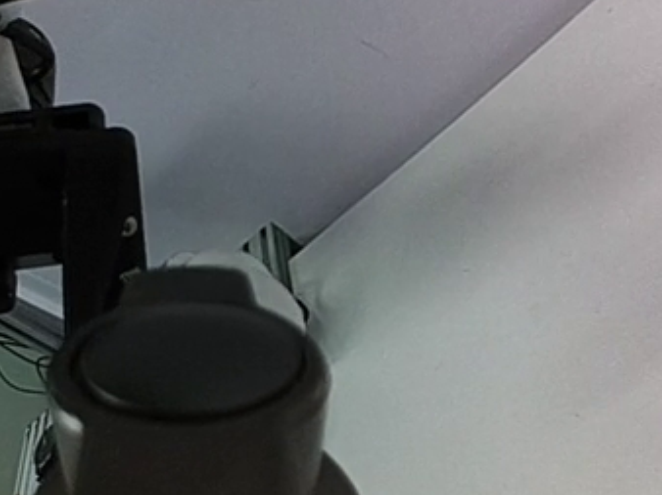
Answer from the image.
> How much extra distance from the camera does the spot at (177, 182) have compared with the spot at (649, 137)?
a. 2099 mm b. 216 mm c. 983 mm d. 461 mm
b
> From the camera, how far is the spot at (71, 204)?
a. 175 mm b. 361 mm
a
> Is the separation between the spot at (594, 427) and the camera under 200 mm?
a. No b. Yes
a
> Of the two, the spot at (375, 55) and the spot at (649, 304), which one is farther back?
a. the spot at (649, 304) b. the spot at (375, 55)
b
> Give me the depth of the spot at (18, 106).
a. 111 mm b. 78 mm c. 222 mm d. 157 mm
c
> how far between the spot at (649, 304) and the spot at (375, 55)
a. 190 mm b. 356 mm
b
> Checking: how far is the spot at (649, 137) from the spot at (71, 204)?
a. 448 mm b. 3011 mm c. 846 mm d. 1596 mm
a
